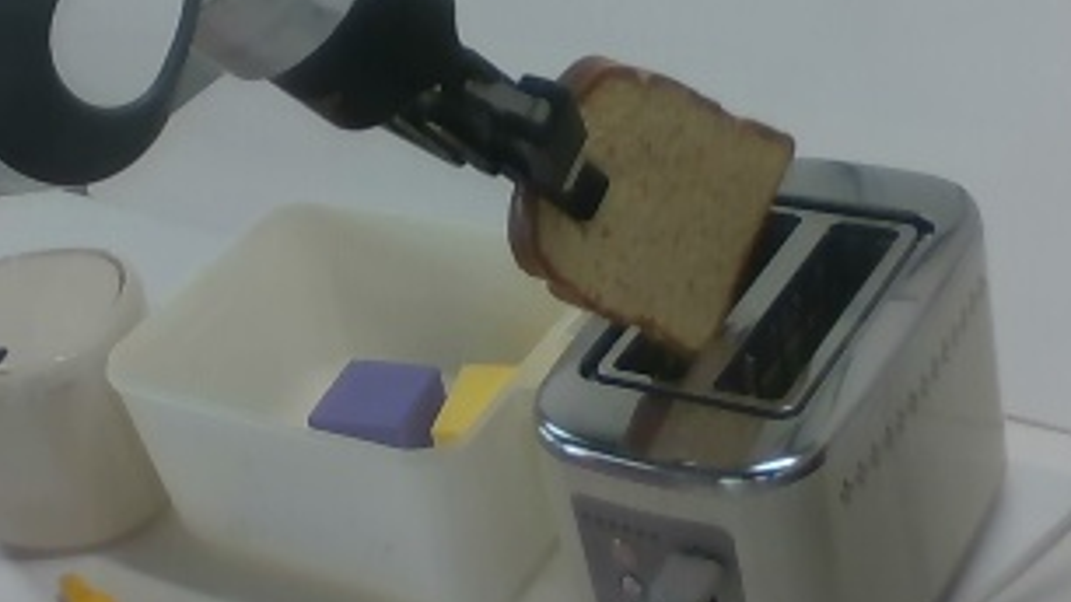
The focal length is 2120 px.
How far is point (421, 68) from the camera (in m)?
0.823
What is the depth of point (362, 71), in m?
0.812
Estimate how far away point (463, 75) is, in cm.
83.6
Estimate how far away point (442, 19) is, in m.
0.828
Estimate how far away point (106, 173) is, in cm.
71.4
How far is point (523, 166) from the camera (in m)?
0.888
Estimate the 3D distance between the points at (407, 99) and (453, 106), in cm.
2.4
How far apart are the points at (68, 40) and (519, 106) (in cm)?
21.6
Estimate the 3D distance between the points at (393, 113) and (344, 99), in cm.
2.1
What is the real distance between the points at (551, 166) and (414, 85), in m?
0.071
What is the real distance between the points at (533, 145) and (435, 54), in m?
0.053
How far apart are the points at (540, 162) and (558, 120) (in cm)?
2.4
